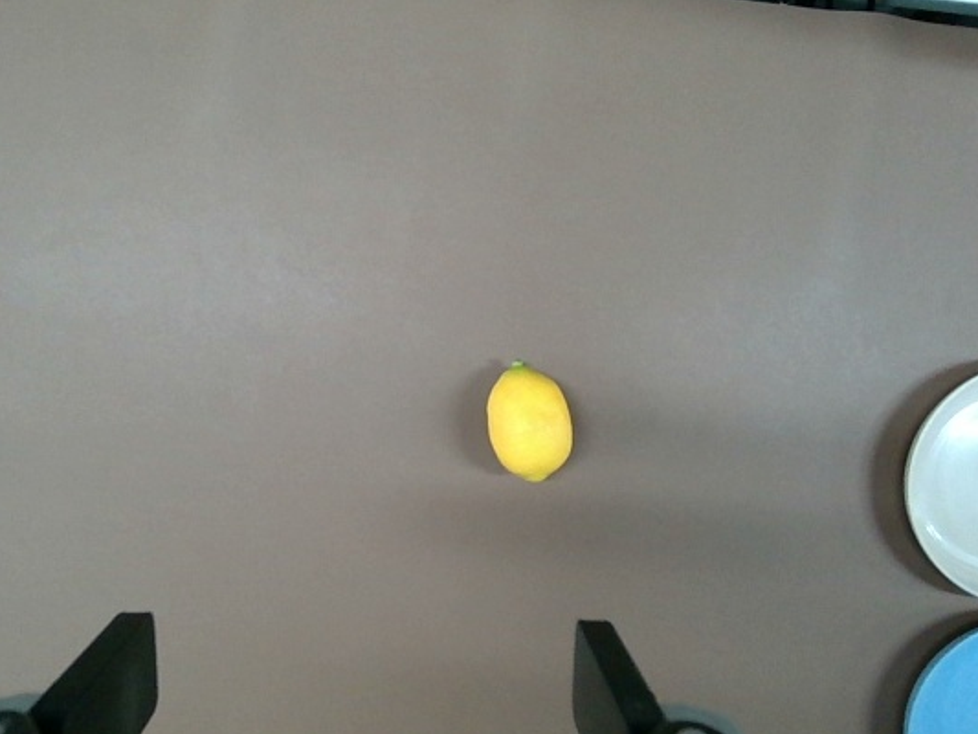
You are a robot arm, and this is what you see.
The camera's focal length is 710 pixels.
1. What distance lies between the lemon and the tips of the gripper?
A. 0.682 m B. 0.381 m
B
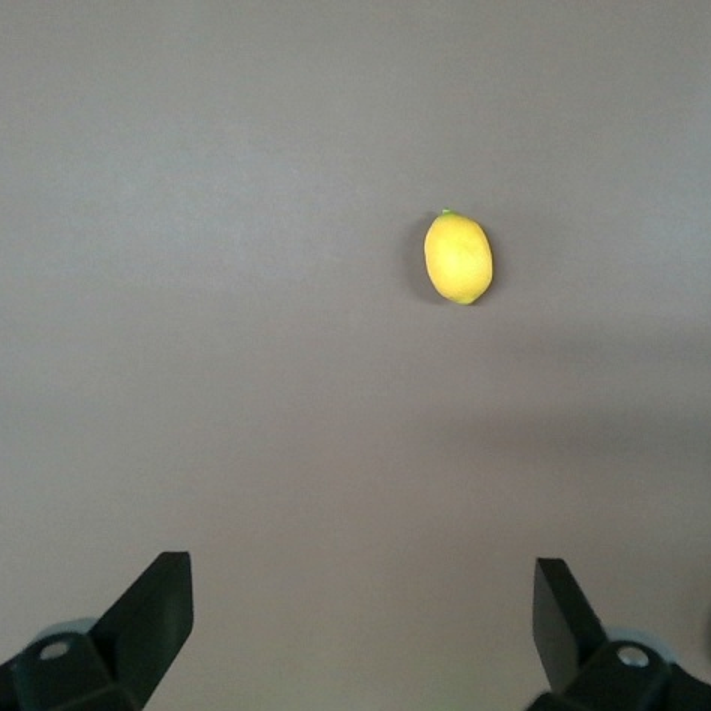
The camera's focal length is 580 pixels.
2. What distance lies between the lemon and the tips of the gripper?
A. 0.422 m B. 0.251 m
A
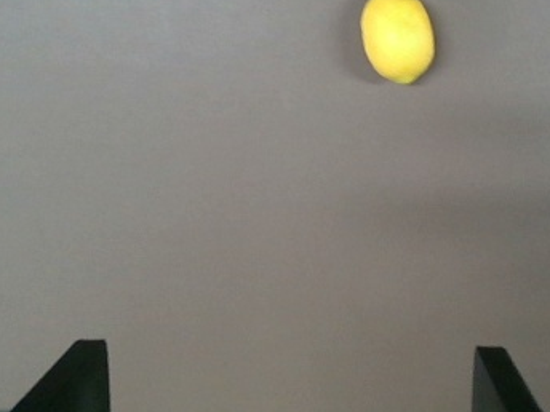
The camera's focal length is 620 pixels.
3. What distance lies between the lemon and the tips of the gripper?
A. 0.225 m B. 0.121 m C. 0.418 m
C
